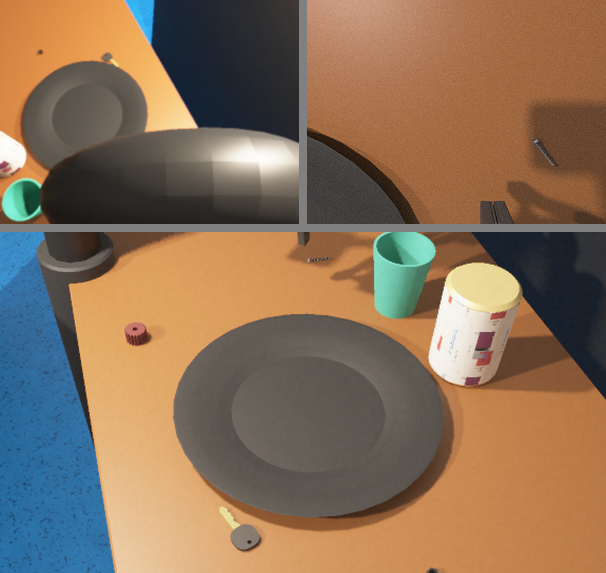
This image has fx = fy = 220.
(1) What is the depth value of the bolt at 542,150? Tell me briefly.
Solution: Close to 17.1 cm.
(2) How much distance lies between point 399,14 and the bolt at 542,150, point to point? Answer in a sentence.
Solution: It comes to 14.1 cm.
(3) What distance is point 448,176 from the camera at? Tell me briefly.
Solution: Close to 17.8 cm.
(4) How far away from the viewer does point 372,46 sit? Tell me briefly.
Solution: Close to 14.9 cm.
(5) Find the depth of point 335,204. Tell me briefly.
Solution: Close to 17.1 cm.
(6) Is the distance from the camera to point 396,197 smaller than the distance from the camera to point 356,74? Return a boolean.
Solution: False
